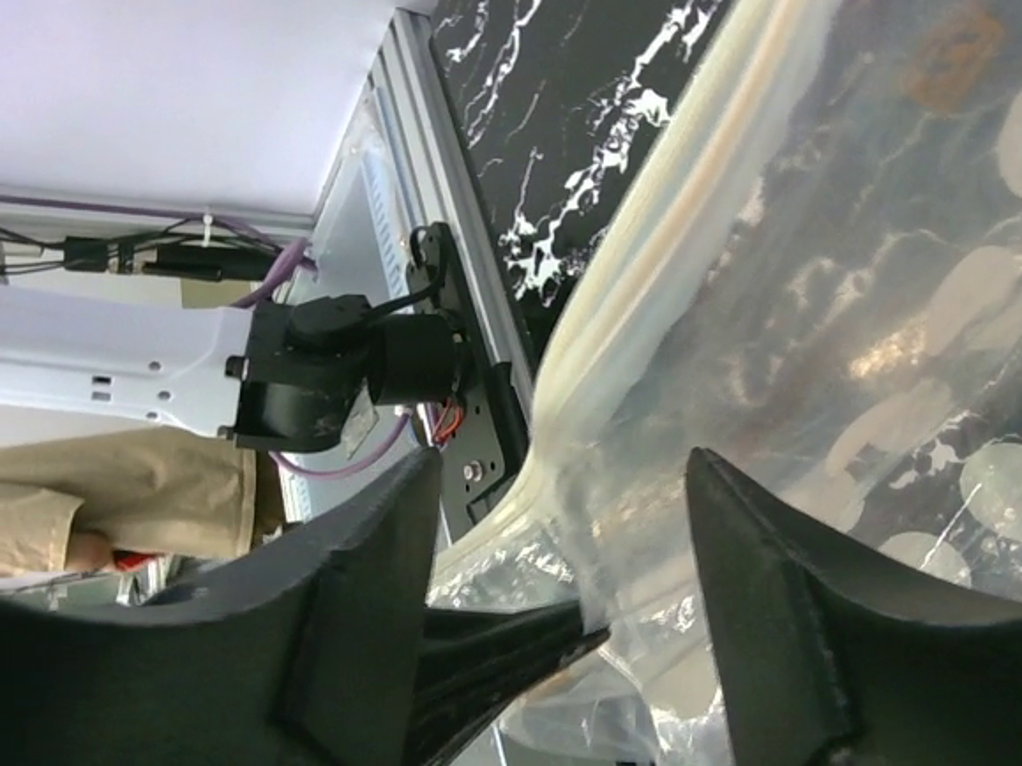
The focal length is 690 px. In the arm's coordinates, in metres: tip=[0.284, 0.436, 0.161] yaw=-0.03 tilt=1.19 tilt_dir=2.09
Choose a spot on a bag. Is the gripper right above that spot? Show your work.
Bag: pixel (920, 290)
Where the gripper would land: (906, 432)
Error right in the picture ~ 0.007 m
Error up in the picture ~ 0.049 m
Picture right, in the arm's axes = (cos(yaw), sin(yaw)) = (cos(-0.03), sin(-0.03)) = (1.000, -0.030)
Picture up, in the arm's axes = (-sin(yaw), cos(yaw)) = (0.030, 1.000)
Move = error right * picture right + error up * picture up = 0.007 * (1.000, -0.030) + 0.049 * (0.030, 1.000) = (0.008, 0.049) m
New position = tip + move = (0.284, 0.436) + (0.008, 0.049) = (0.292, 0.485) m
Length of the move = sqrt(0.008**2 + 0.049**2) = 0.050 m
Lined up (within 0.02 m)? 0.050 >= 0.02, so no
